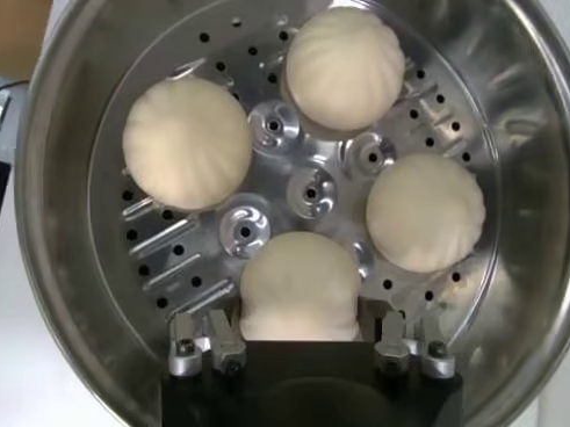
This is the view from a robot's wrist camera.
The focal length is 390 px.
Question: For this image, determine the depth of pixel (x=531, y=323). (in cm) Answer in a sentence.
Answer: The camera sees pixel (x=531, y=323) at a depth of 19.6 centimetres.

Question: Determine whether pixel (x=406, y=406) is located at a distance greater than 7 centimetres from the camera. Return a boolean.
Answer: True

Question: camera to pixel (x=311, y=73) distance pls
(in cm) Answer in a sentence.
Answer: From the lens, pixel (x=311, y=73) is about 23.1 centimetres away.

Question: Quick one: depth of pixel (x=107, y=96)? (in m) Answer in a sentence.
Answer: Pixel (x=107, y=96) has a depth from the camera of 0.223 metres.

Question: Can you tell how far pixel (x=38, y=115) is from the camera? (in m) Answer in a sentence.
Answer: Relative to the camera, pixel (x=38, y=115) sits at a depth of 0.169 metres.

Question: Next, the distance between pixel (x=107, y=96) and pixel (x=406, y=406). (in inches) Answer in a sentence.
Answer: Between pixel (x=107, y=96) and pixel (x=406, y=406), the distance is 8.6 inches.

